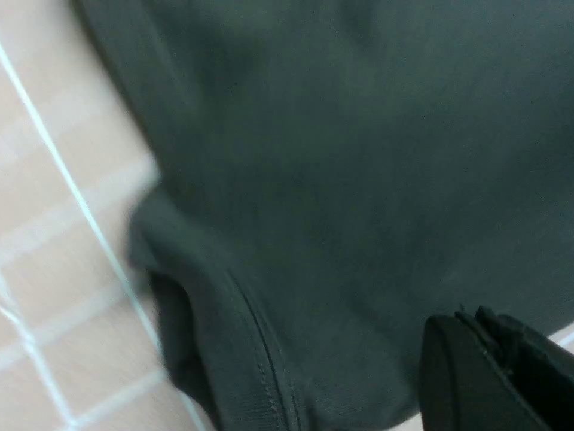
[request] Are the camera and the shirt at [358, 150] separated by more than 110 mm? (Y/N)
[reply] Y.
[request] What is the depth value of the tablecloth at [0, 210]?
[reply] 231 mm.
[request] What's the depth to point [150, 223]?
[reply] 234 mm.
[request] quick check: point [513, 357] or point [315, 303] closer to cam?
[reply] Point [513, 357].
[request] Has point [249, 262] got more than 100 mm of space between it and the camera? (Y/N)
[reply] Y.
